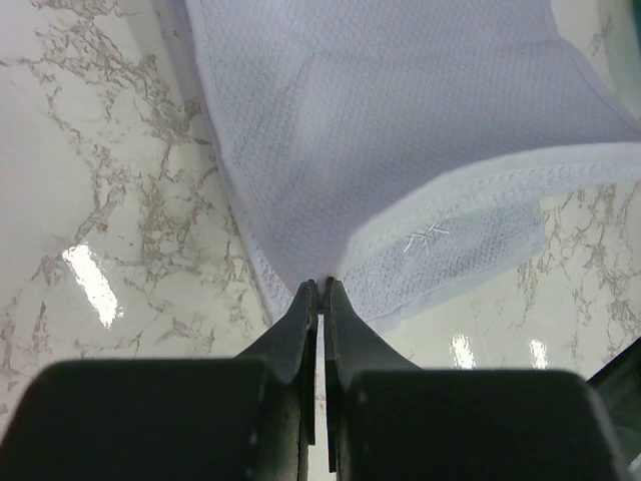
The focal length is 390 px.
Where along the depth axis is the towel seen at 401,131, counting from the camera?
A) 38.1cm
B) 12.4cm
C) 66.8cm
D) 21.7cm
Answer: D)
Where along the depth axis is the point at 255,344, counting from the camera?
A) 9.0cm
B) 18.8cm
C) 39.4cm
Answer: A)
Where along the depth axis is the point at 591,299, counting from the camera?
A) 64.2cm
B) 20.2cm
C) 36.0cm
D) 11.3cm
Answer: C)
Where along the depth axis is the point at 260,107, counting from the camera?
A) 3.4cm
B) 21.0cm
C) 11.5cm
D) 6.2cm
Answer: B)
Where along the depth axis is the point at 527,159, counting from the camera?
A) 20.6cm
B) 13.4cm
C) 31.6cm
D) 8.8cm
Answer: A)
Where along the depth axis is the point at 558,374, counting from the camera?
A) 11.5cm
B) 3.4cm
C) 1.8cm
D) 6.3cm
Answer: B)
